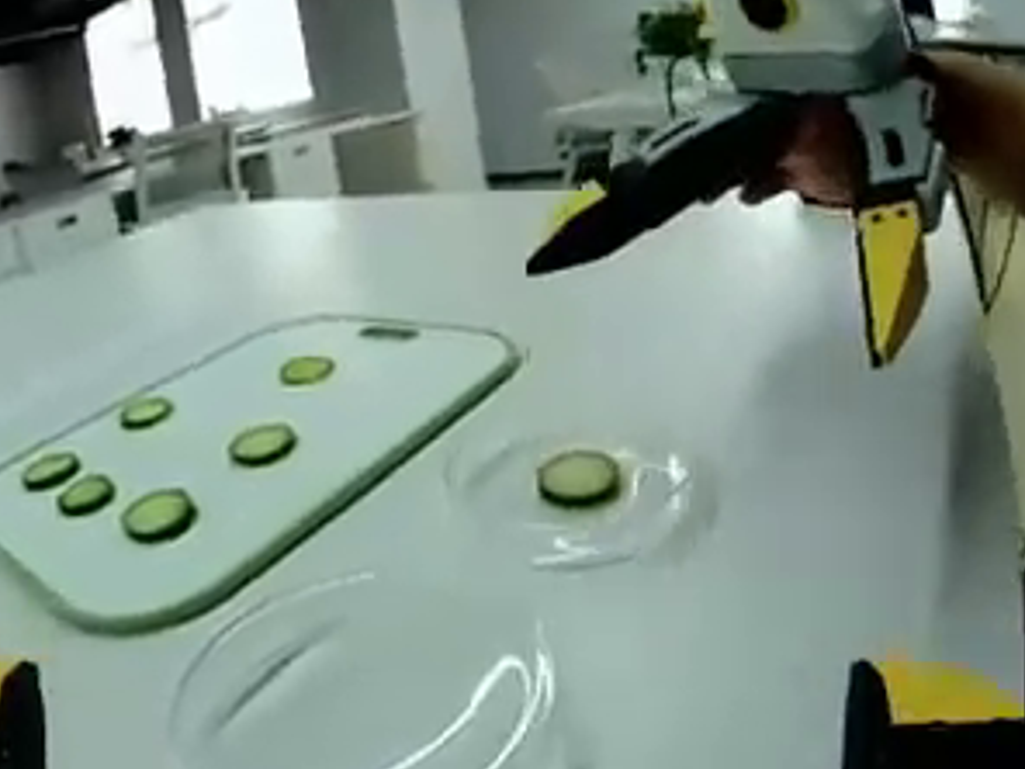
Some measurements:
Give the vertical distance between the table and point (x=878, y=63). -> 155 mm
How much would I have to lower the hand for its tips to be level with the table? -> 77 mm
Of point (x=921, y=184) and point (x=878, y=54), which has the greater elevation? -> point (x=878, y=54)
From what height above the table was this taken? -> 163 mm
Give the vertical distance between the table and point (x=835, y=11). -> 176 mm
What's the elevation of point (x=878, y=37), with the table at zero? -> 166 mm
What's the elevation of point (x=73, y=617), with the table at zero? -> 0 mm
